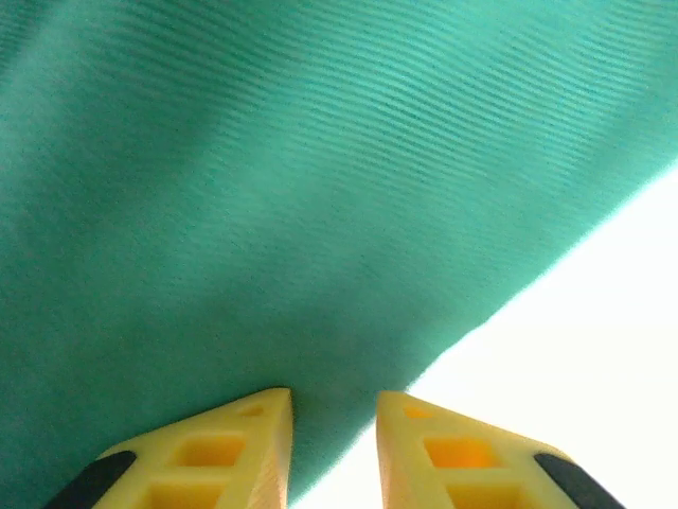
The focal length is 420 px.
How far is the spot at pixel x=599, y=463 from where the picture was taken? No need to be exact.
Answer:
Looks like 13 cm.
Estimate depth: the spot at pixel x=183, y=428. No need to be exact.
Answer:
Approximately 7 cm.
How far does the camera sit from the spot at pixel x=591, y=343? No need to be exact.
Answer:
12 cm.
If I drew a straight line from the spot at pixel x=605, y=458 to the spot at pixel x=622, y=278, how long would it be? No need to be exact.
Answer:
approx 6 cm
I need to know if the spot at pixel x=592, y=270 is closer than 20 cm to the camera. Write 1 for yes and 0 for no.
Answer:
1
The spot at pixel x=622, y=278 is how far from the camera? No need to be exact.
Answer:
Roughly 11 cm.
